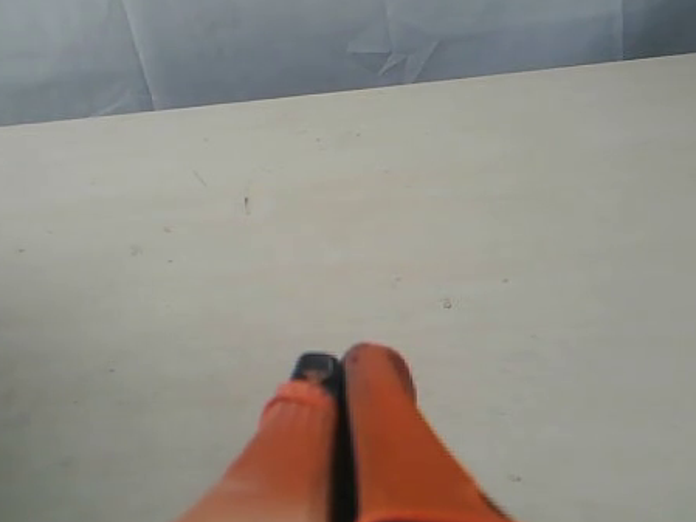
distance from camera to the spot at [586, 502] - 32 cm.
lens-to-spot at [172, 37] distance - 72 cm.
the spot at [377, 28] depth - 71 cm.
the spot at [580, 20] range from camera - 71 cm.
3D dist the spot at [586, 502] to the spot at [172, 37] - 57 cm.
the spot at [431, 484] vs the spot at [391, 192] farther - The spot at [391, 192].
the spot at [377, 28] distance from the spot at [580, 20] - 19 cm.
